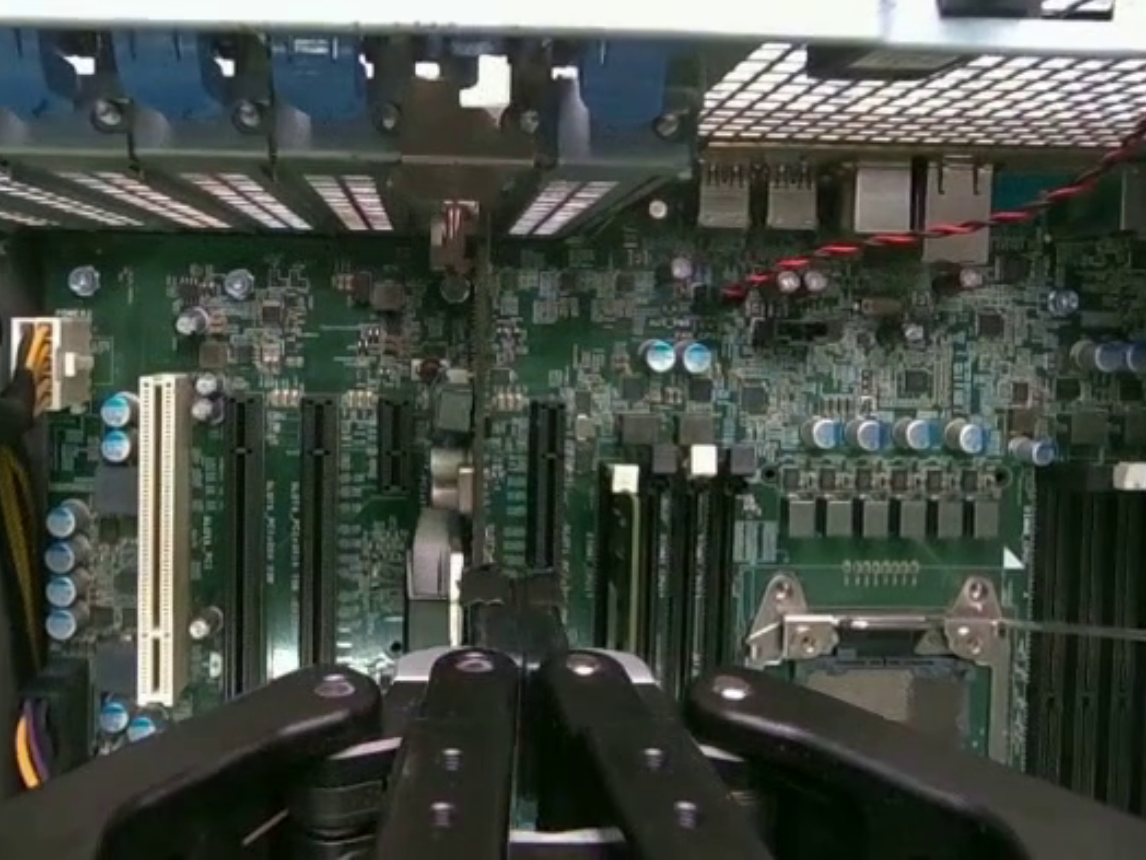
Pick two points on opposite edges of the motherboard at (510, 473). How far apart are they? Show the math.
Real size ~ 27.5 cm
Edge pixels: (51, 465), (1037, 483)
Size in pixels = sqrt((1037 - 51)**2 + (483 - 465)**2) = 986 px
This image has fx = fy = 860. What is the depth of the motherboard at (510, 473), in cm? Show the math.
Distance = focal length * real size / size in pixels = 860 * 27.5 / 986 = 24.0 cm
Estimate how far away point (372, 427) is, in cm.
23.6
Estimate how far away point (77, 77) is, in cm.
12.2
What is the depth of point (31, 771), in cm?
20.3
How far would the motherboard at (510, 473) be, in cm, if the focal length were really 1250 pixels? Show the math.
Distance = focal length * real size / size in pixels = 1250 * 27.5 / 986 = 34.9 cm
